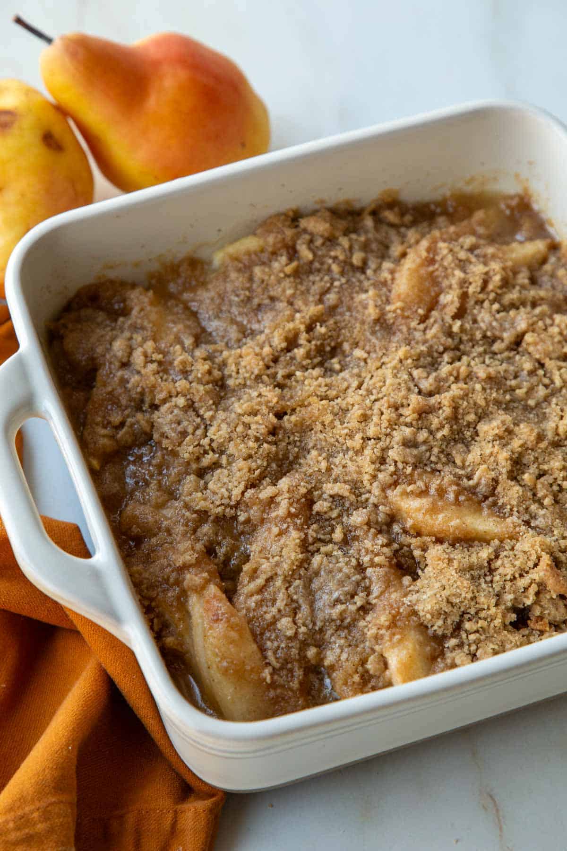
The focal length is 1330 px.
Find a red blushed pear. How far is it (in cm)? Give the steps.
Location: (156, 106)
Endpoints: (42, 73), (268, 138)
Size in pixels = √((268 − 42)² + (138 − 73)²) = 235 px
Physical size ≈ 9.6 cm
Distance from the camera = focal length × physical size ÷ size in pixels = 1330 × 9.6 ÷ 235 = 54.3 cm
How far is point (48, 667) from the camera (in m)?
0.495
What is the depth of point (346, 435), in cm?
47.8
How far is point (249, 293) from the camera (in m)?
0.514
